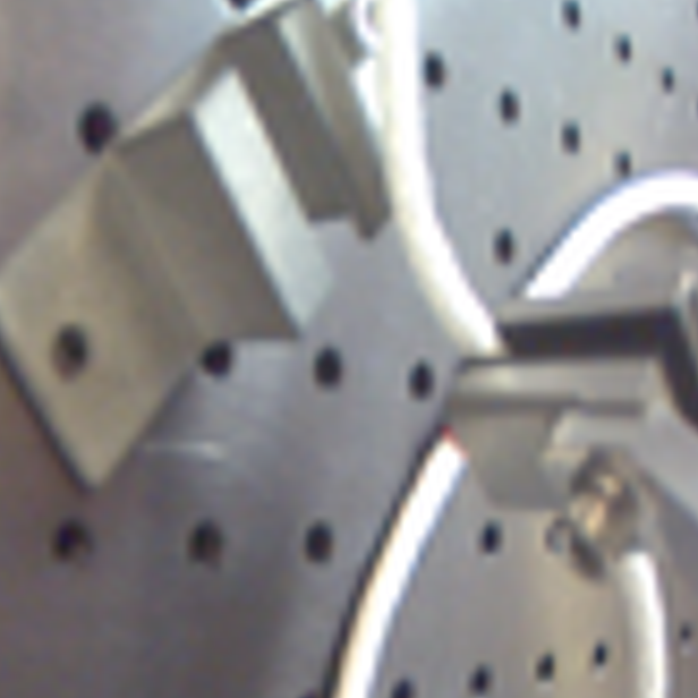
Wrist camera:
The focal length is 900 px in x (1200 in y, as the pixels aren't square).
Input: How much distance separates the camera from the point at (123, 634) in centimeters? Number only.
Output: 13.6
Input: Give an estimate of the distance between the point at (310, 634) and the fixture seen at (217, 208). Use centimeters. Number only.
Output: 6.8
